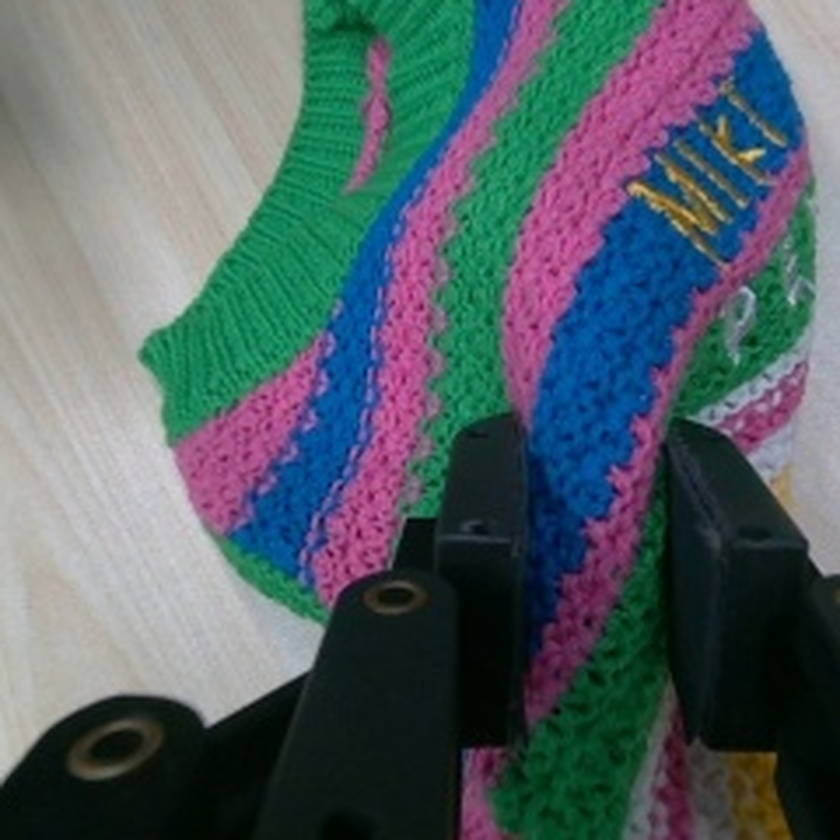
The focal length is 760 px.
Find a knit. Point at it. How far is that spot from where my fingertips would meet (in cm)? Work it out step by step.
Where the fingertips would meet: pixel (570, 464), depth ≈ 11.2 cm
Knit: pixel (523, 250), depth ≈ 9.9 cm
Forward = object depth − fingertip depth = 9.9 − 11.2 = -1.3 cm
Right of the fingertips ≈ -0.7 cm
Down from the fingertips ≈ -2.9 cm
Straight-line distance = √(forward² + right² + down²) = √((-1.3)² + (-0.7)² + (-2.9)²) = 3.3 cm
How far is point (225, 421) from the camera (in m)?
0.128
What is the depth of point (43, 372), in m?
0.163
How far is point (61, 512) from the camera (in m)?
0.154
